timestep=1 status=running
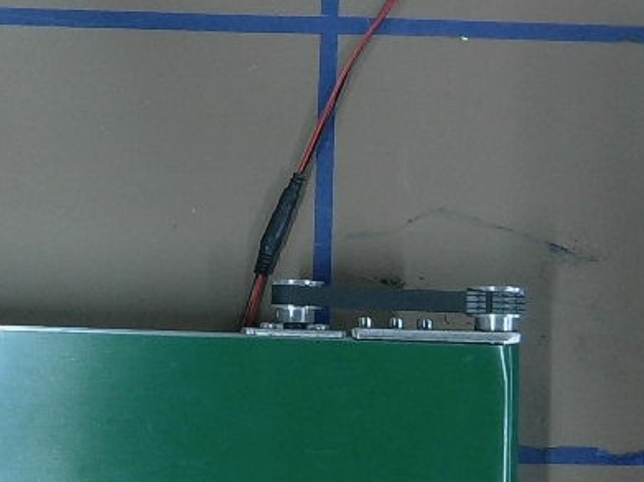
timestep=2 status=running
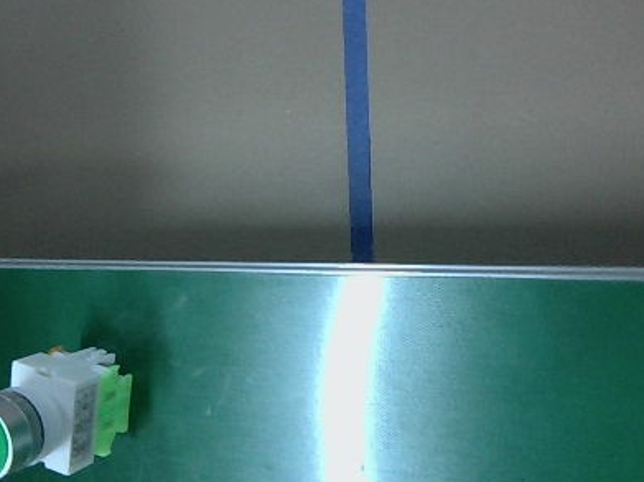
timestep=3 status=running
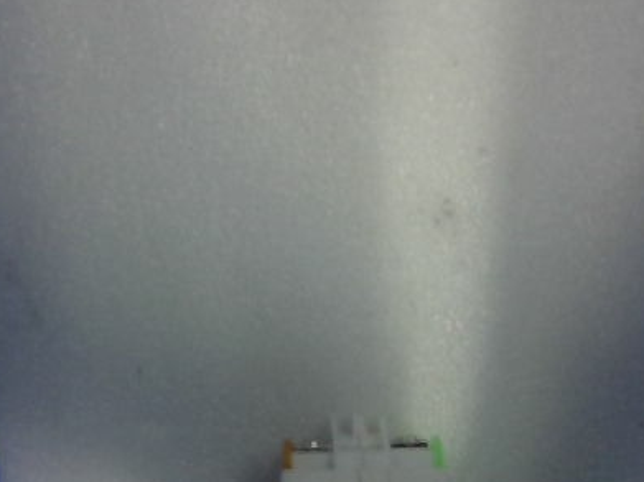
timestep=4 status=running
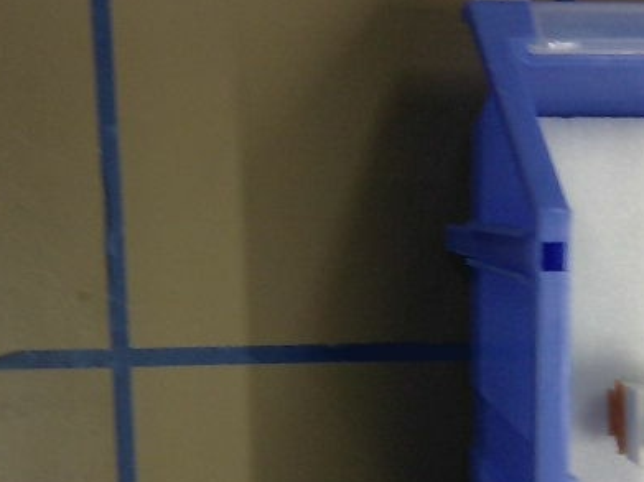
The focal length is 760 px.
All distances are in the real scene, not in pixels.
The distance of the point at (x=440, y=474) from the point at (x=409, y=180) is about one hundred sixty-two millimetres.
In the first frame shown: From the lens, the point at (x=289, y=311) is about three hundred seventy-eight millimetres away.
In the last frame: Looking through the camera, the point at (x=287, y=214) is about three hundred ninety-eight millimetres away.
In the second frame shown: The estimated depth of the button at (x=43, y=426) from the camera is two hundred sixty-six millimetres.
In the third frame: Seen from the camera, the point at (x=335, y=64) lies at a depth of one hundred fifty-nine millimetres.
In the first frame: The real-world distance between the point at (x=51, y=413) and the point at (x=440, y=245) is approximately two hundred twenty-three millimetres.
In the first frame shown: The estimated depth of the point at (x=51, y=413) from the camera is three hundred fifty-three millimetres.
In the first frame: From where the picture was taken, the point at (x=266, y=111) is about four hundred thirty-two millimetres away.
